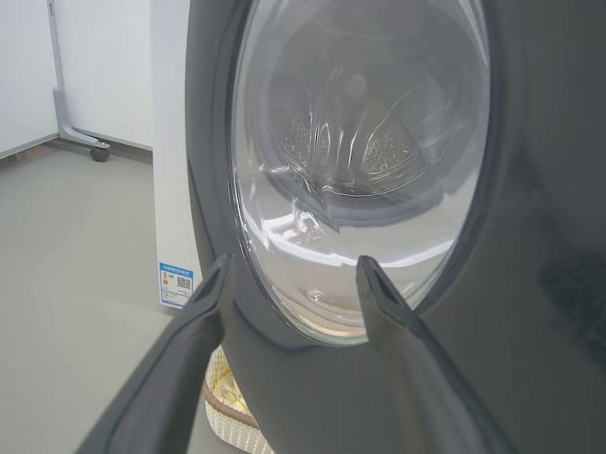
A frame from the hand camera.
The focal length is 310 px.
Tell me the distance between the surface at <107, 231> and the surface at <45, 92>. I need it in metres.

0.558 metres

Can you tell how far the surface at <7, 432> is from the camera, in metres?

0.401 metres

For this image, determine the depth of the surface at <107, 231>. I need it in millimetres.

783 millimetres

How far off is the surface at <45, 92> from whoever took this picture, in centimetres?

92.4 centimetres

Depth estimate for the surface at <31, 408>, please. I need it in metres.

0.433 metres

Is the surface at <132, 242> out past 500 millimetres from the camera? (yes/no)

Yes

